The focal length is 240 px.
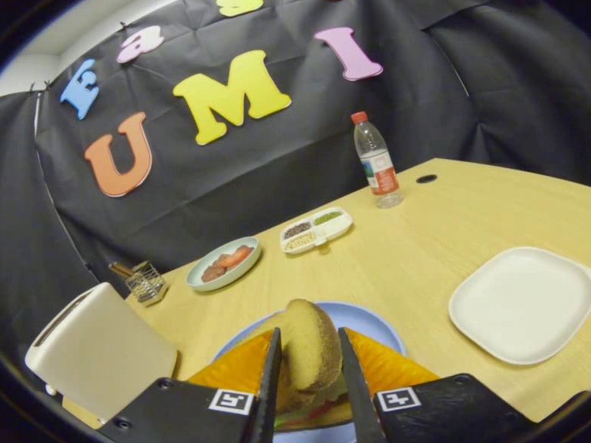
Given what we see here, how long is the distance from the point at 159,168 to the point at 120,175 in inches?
7.20

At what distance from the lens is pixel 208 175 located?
78.2 centimetres

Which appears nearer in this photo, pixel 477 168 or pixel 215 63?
pixel 477 168

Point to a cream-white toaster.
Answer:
[99, 349]

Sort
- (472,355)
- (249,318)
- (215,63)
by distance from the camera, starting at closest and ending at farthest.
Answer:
1. (472,355)
2. (249,318)
3. (215,63)

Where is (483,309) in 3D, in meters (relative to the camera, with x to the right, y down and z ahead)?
(0.170, 0.093, 0.157)

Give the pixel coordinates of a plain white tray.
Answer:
(523, 303)

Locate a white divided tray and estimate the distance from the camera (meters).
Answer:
(316, 230), 0.518 meters

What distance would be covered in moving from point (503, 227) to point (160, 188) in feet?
3.111

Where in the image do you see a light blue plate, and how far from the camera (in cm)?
(363, 325), 21.1 cm

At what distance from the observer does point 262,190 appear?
812 mm

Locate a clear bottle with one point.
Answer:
(376, 161)

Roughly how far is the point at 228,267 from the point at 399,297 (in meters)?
0.388

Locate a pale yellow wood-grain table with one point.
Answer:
(430, 248)

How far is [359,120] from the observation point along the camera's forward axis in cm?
43.9

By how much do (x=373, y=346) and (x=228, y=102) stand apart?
0.873 metres

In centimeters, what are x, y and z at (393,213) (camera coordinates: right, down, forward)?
(19.5, -1.9, 45.9)

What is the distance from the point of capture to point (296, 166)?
2.618 ft

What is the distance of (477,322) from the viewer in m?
0.150

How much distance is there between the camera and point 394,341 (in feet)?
0.547

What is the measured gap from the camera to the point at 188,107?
0.715 metres

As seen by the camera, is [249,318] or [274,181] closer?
[249,318]

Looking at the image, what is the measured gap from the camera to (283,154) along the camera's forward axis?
78.3 cm
